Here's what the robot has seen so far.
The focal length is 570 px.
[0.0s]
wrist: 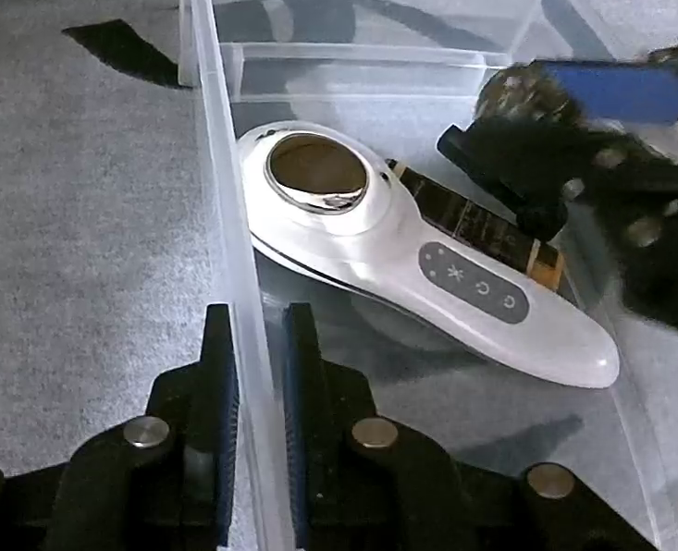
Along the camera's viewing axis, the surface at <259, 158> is 6.3 inches out.
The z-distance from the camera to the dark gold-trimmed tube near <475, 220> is 7.9 inches.
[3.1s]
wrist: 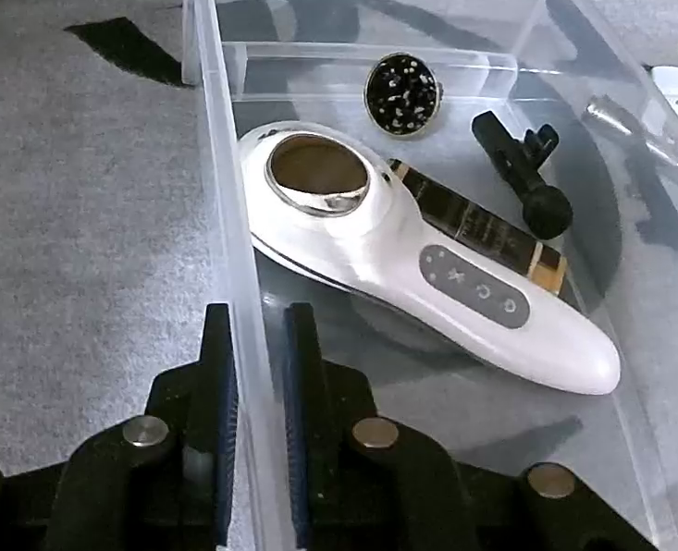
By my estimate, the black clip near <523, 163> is 8.7 inches from the camera.
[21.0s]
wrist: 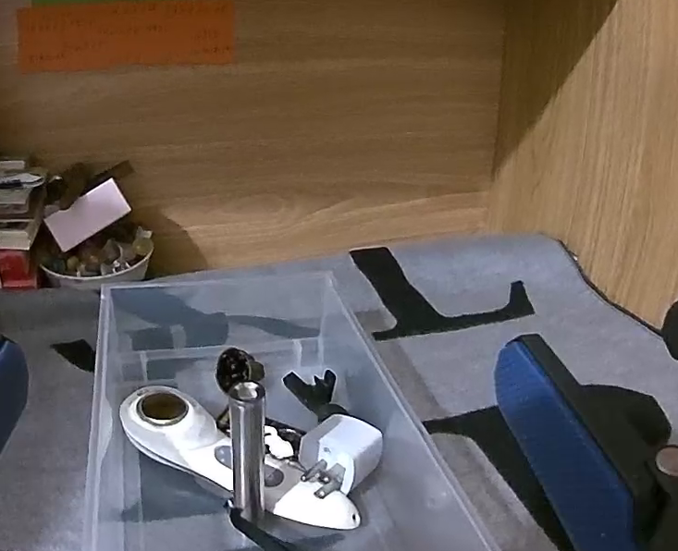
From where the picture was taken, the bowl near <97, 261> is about 17.6 inches away.
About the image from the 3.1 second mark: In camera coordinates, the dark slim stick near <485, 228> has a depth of 7.8 inches.
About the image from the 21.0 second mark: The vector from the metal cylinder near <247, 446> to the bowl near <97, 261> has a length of 10.6 inches.
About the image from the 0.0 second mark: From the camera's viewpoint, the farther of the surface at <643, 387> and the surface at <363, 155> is the surface at <643, 387>.
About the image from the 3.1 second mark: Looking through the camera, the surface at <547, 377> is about 6.9 inches away.
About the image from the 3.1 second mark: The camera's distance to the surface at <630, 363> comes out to 7.9 inches.
